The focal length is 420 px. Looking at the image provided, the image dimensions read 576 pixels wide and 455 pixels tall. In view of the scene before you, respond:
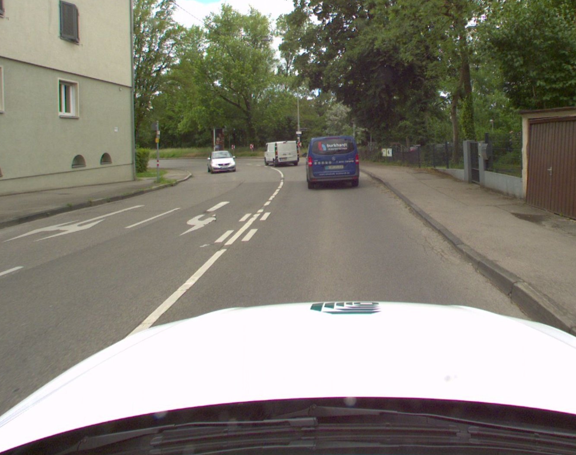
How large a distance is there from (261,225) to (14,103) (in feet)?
36.9

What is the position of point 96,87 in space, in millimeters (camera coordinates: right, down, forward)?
(-8382, -6176, 18867)

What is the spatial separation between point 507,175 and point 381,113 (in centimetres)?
1762

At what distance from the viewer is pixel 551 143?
25.4 feet

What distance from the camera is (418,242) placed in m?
6.38

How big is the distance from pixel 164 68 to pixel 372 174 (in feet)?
97.8

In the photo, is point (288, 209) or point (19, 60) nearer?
point (288, 209)

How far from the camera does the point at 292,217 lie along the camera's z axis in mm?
9214

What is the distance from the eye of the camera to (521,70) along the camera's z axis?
857 centimetres

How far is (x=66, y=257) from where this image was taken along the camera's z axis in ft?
22.9

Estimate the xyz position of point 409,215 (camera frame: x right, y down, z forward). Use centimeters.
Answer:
(257, -24, 857)

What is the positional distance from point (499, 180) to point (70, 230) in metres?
10.2

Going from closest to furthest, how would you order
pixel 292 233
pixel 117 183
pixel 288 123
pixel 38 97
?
pixel 292 233 → pixel 38 97 → pixel 117 183 → pixel 288 123

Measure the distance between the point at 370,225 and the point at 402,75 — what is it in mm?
21108

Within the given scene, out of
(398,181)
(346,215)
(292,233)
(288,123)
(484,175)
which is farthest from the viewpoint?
(288,123)

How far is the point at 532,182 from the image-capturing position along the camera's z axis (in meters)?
8.57

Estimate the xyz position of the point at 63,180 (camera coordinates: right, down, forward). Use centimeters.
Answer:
(-860, -194, 1748)

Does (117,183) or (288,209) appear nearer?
(288,209)

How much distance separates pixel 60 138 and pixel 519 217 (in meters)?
16.4

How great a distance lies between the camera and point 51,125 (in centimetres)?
1628

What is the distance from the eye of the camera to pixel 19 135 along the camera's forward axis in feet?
49.1

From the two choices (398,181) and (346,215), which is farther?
(398,181)

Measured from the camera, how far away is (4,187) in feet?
48.1
